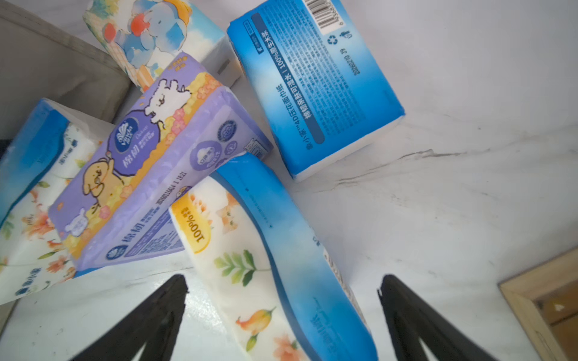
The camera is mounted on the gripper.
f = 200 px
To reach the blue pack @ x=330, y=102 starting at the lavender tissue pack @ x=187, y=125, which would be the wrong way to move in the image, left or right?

Left

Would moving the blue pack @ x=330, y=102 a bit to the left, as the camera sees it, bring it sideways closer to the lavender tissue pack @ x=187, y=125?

Yes

